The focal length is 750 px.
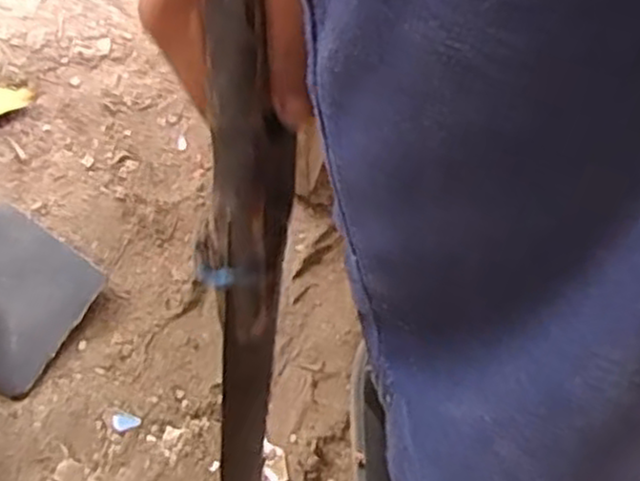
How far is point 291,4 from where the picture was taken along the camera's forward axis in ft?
0.830

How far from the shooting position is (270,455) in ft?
1.660

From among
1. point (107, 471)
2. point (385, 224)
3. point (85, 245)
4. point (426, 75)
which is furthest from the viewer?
point (85, 245)

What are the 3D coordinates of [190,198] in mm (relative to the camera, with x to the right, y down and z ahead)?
(-101, -32, 576)

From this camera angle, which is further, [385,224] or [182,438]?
[182,438]

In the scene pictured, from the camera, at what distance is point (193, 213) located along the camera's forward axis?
571mm

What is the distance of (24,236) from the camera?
22.39 inches

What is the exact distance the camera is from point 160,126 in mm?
596

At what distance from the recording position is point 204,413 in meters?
0.528

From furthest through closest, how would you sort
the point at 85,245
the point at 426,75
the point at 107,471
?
1. the point at 85,245
2. the point at 107,471
3. the point at 426,75

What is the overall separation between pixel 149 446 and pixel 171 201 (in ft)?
0.607

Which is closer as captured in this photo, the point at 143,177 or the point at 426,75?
the point at 426,75

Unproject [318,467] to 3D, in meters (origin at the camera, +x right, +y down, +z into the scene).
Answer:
(-0.002, 0.155, 0.506)

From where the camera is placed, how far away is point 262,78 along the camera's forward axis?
261mm

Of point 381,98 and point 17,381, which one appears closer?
point 381,98

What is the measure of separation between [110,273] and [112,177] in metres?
0.079

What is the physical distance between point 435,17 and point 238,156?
0.492 ft

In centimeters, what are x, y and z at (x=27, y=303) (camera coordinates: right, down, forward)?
(-21.9, 4.7, 54.9)

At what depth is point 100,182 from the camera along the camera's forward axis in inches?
23.11

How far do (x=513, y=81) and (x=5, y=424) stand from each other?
509 mm

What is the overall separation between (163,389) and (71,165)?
198 mm

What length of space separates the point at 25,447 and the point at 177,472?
11.3 cm

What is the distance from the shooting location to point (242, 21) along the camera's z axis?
254 mm
